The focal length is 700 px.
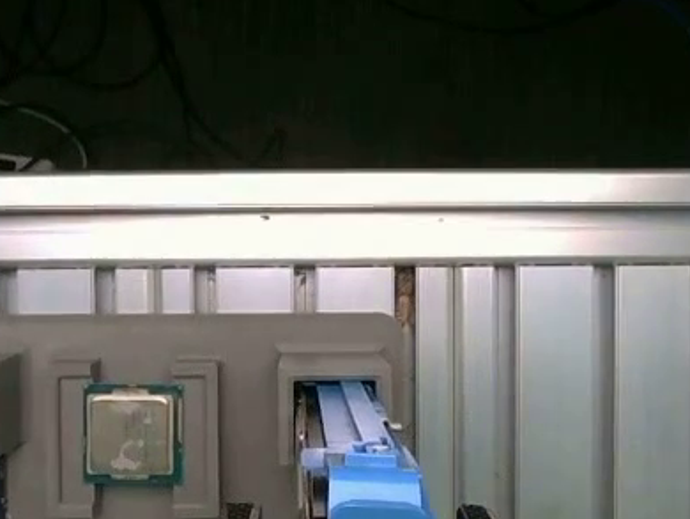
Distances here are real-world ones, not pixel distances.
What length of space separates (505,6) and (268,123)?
41.5cm

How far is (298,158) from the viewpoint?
1094 mm

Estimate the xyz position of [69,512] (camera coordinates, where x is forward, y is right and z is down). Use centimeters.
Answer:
(25.6, -10.3, 9.5)

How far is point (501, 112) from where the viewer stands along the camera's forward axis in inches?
43.56

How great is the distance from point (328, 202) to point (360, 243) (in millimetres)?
20

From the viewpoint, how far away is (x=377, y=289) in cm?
27.9

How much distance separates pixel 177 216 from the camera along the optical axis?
276 millimetres

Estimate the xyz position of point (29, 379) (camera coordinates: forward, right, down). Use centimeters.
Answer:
(26.2, -12.1, 4.6)

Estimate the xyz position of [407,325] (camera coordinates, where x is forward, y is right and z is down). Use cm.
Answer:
(28.3, 2.5, 2.6)

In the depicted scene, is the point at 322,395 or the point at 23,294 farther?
the point at 23,294

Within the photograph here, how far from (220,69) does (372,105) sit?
24.5 cm

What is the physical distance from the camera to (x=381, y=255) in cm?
27.9

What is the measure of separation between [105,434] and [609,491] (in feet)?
0.654

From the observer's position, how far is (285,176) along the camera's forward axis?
277mm

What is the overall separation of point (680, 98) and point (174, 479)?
3.598 ft

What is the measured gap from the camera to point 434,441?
0.922 ft

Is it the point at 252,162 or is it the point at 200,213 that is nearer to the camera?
the point at 200,213

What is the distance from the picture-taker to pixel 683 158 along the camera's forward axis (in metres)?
1.118

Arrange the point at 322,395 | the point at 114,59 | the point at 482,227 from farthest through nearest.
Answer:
1. the point at 114,59
2. the point at 482,227
3. the point at 322,395

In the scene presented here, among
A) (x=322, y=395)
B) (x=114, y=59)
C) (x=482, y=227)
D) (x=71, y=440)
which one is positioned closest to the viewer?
(x=322, y=395)

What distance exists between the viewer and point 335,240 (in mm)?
279

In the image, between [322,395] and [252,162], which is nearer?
[322,395]

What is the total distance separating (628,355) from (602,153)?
90.1 cm
